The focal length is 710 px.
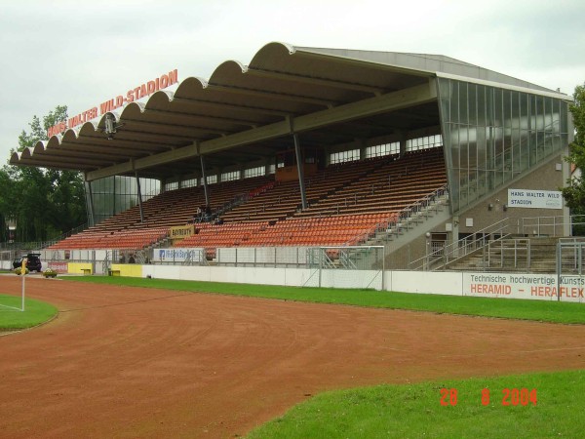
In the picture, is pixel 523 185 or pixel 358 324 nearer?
pixel 358 324

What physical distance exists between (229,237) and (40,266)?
2218 centimetres

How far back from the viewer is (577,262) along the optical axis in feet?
79.5

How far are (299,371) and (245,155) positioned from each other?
55.7 metres

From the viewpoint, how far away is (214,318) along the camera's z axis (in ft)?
69.3

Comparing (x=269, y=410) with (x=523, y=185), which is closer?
(x=269, y=410)

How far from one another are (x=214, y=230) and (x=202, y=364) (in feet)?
134

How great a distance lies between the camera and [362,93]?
139 ft

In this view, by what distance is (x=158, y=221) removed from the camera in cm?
6738

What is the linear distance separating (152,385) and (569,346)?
8.48 m

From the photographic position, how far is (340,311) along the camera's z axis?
23.2 m

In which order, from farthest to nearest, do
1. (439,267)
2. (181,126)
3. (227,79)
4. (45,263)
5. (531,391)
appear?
(45,263) > (181,126) > (227,79) > (439,267) > (531,391)

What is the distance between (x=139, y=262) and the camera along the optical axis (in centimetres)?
5250

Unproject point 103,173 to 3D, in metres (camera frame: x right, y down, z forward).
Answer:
(-20.89, -5.13, 78.19)

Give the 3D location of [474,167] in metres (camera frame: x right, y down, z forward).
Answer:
(10.13, -2.91, 39.34)

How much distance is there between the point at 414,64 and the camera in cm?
3672

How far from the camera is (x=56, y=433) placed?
325 inches

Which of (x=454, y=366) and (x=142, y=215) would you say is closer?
(x=454, y=366)

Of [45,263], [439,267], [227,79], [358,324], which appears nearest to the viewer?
[358,324]

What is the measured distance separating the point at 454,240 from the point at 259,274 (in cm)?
1085

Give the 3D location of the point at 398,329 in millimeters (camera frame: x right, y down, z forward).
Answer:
(2699, 2798, 18016)

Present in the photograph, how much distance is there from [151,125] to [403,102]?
2193 cm

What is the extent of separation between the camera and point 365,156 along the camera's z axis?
5544 cm
